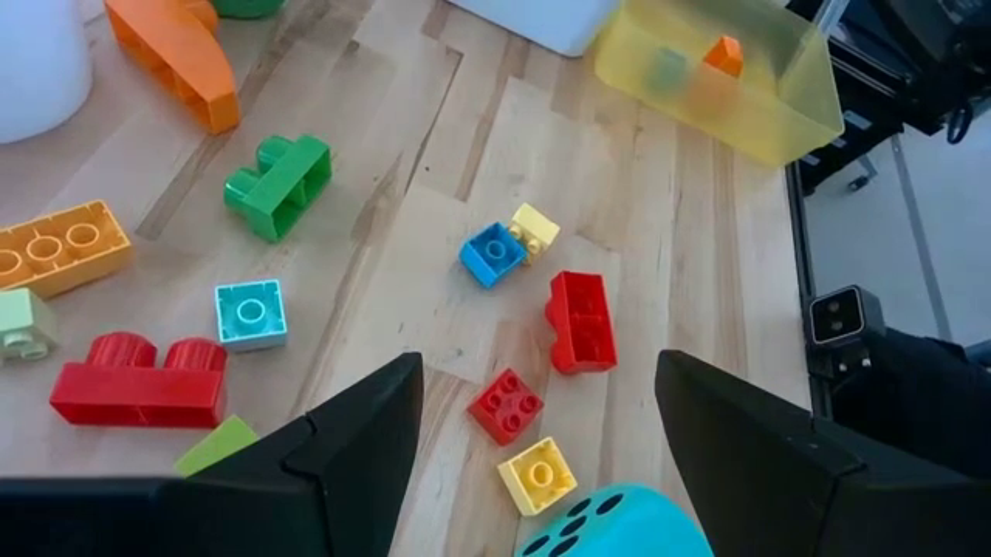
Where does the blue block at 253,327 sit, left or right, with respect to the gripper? left
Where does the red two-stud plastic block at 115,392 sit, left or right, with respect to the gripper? left
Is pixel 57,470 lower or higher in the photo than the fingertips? lower
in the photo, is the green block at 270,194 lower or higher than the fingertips higher
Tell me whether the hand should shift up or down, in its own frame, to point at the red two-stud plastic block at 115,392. down
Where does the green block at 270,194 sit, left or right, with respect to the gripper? left
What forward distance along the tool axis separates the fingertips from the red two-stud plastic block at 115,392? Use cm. approx. 9.3 cm
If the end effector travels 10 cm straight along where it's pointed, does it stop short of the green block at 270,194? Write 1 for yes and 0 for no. 1
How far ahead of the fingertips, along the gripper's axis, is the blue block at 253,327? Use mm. approx. 142 mm
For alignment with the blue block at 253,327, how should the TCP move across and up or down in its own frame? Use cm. left: 14.0 cm; down: 5.6 cm
